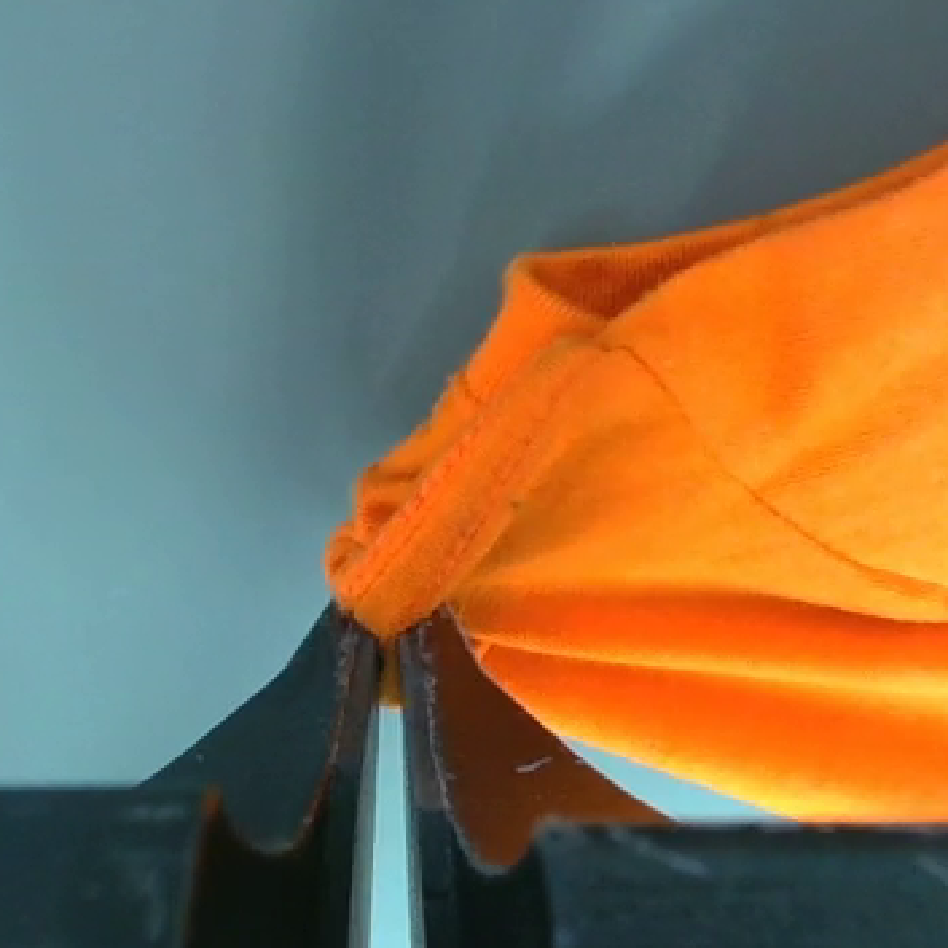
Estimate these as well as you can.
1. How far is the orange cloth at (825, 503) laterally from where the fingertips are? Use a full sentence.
Compared with the fingertips, the orange cloth at (825, 503) sits off to the side by 5.6 cm right.
